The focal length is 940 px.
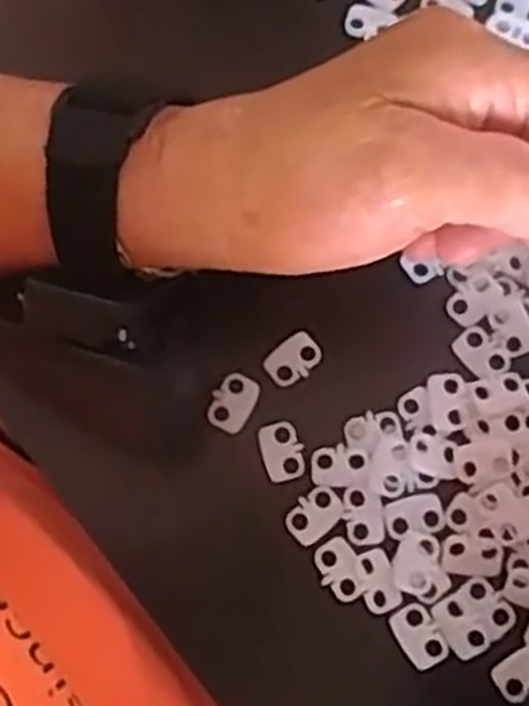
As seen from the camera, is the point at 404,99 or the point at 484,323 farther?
the point at 484,323

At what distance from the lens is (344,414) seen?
0.312 metres

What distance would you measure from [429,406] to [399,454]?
19mm

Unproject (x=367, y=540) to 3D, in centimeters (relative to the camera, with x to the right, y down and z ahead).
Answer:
(3.2, 5.8, 30.3)

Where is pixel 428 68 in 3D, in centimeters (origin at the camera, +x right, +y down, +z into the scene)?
(3.9, -6.8, 21.9)

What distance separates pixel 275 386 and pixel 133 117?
109mm

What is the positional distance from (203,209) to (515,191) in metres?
0.077

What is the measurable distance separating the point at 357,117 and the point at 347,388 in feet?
0.385

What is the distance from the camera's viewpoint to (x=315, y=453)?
1.010ft

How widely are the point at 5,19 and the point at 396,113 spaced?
0.218 metres

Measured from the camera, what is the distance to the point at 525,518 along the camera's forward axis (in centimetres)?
30.1

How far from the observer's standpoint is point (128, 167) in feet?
0.791

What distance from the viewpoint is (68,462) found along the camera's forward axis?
0.357 metres

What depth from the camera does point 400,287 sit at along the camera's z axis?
321mm

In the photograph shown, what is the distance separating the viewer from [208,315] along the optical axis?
0.312 meters

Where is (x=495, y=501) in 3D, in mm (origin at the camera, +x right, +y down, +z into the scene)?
(73, 46, 304)

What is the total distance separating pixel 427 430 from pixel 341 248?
0.334ft

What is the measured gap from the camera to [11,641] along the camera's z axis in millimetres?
232

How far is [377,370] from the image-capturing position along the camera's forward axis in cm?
31.6
